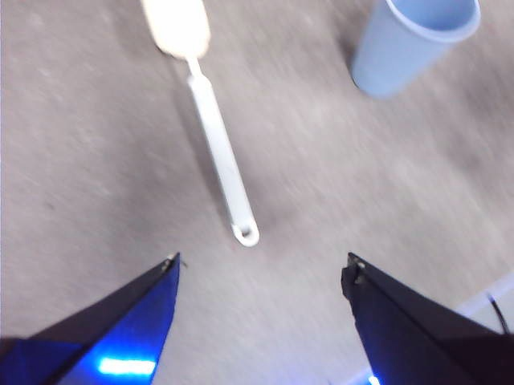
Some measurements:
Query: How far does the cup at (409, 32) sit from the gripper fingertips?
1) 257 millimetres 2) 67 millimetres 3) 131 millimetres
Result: 1
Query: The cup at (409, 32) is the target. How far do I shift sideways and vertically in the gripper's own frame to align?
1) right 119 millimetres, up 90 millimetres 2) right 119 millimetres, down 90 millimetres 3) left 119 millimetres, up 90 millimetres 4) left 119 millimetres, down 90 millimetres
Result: 1
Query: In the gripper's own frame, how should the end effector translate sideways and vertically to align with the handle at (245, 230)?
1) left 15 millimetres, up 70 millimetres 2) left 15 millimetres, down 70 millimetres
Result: 2
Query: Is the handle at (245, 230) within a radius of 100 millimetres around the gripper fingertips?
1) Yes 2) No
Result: 2
